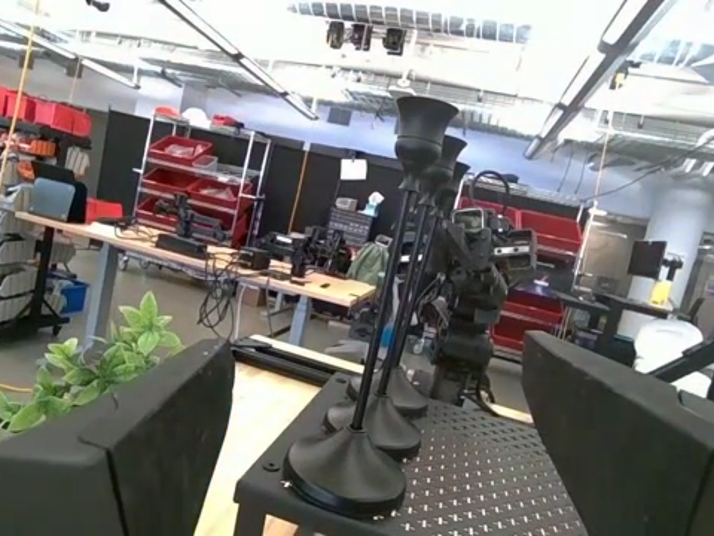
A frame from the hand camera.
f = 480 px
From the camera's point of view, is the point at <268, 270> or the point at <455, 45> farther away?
point at <455, 45>
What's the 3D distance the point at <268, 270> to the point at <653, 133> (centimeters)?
376
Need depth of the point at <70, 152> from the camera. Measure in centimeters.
267
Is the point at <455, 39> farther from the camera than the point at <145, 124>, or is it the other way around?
point at <145, 124>
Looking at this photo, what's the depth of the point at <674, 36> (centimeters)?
305
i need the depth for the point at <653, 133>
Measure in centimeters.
426
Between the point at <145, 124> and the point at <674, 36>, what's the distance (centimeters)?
454
